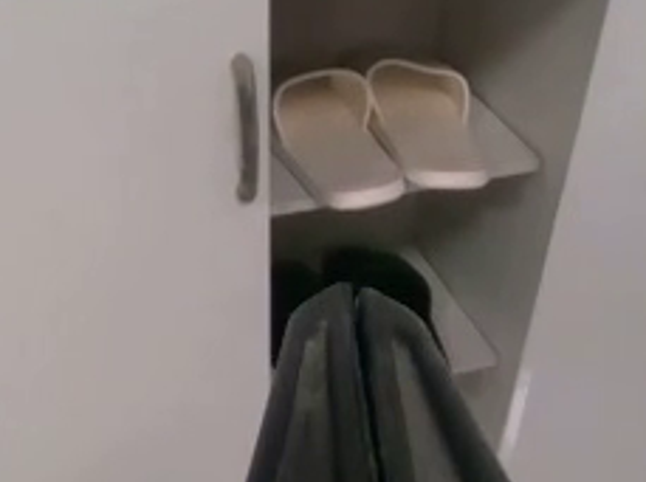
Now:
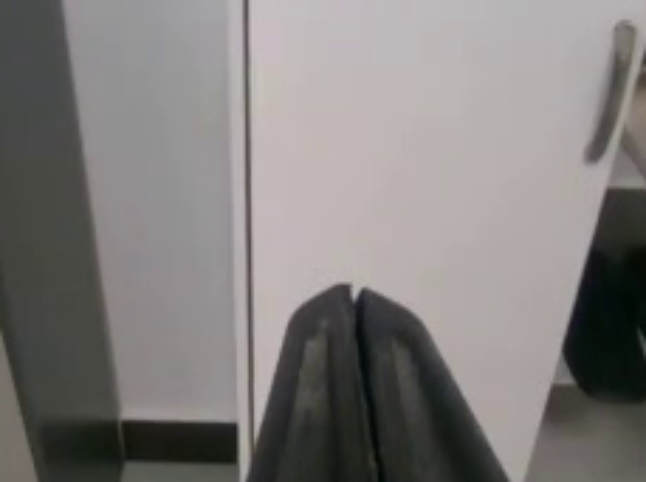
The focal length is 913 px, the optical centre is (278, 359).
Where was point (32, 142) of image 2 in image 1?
out of view
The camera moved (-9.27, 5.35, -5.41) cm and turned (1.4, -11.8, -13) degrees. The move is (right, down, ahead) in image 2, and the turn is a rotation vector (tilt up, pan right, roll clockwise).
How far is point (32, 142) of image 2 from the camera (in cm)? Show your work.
Same point in image 1: out of view, so can't triangulate
Depth by eye ≈ 61.3 cm
